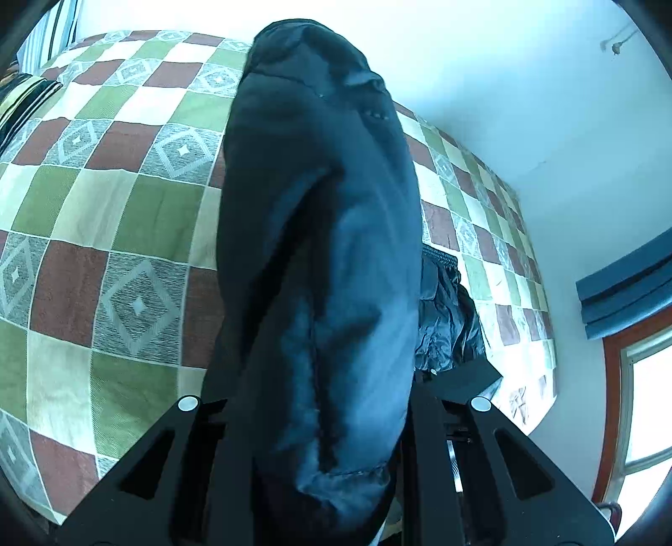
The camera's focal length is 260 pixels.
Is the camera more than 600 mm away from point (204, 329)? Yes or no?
no
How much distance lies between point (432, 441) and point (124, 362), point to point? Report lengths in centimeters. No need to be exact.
26
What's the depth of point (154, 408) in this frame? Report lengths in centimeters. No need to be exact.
17
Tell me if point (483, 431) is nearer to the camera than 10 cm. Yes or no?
yes
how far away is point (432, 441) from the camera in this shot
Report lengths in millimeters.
52
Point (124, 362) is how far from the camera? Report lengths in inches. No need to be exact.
7
